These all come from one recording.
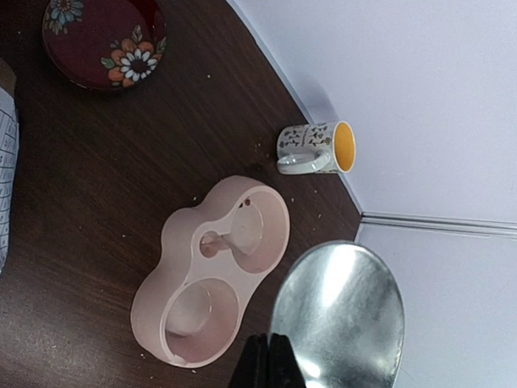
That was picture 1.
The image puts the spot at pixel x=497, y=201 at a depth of 53.3 centimetres.
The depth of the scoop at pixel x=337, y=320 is 12.5 centimetres.
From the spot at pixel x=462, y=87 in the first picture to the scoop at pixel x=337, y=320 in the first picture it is 46.9 centimetres.
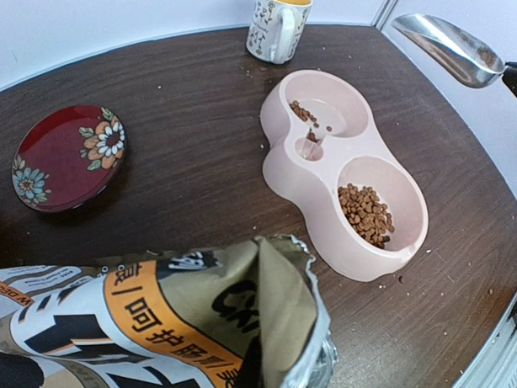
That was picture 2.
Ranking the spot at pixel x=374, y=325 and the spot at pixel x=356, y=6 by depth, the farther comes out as the spot at pixel x=356, y=6.
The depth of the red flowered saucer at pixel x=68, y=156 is 29.6 centimetres.
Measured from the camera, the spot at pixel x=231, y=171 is 33.9 centimetres away.
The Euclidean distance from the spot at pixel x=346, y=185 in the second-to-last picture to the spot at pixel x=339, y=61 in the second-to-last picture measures 36.5 centimetres.
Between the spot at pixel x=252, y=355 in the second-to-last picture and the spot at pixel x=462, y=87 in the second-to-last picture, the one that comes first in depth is the spot at pixel x=252, y=355 in the second-to-last picture.
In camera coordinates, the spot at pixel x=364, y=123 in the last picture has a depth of 36.8 centimetres.
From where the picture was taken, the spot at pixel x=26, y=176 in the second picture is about 26.7 centimetres away.
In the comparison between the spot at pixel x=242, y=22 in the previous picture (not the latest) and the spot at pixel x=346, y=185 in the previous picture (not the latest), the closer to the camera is the spot at pixel x=242, y=22 in the previous picture (not the latest).
